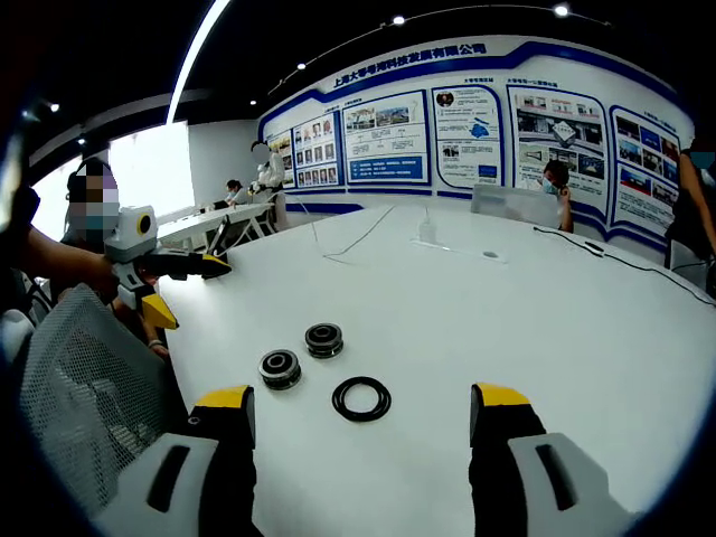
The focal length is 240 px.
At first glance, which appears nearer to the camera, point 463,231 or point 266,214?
point 463,231

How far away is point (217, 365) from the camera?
224 mm

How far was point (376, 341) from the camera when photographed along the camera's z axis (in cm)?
26.1

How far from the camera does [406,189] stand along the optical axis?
2.411 metres

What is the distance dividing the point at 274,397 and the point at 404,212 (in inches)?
38.87

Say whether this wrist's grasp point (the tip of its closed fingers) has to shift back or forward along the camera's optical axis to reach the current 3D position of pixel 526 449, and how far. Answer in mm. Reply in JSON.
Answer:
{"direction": "back", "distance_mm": 77}

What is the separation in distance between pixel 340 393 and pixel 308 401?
3.0 cm

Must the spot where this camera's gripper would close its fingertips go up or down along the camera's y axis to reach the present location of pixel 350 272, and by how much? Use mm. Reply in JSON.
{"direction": "up", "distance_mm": 71}

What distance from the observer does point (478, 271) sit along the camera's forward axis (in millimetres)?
418

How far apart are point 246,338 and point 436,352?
0.759 feet

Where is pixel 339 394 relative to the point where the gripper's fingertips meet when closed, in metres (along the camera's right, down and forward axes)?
(-0.024, 0.042, 0.066)

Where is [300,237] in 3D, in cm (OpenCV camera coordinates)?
(-19.6, -12.5, 72.1)

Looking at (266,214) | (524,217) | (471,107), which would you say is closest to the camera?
(524,217)

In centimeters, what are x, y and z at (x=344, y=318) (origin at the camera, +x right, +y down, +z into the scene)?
(-2.4, 5.4, 30.8)

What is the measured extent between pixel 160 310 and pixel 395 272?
372 mm

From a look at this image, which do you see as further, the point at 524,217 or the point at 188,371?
the point at 524,217

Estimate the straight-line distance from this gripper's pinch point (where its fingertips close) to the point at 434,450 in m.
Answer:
0.083

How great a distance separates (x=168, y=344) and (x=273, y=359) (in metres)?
0.201

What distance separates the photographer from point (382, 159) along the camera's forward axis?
2431mm

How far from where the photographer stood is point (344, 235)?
27.55 inches

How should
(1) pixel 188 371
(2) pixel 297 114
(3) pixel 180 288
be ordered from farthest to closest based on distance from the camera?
(2) pixel 297 114, (3) pixel 180 288, (1) pixel 188 371

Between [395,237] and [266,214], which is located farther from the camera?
[266,214]

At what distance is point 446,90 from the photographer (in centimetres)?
160.4

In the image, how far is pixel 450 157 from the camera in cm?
193.1

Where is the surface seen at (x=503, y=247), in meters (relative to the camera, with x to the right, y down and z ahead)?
(0.369, -0.077, 0.538)

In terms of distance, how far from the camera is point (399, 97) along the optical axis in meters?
1.939

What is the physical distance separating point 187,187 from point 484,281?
182.12 inches
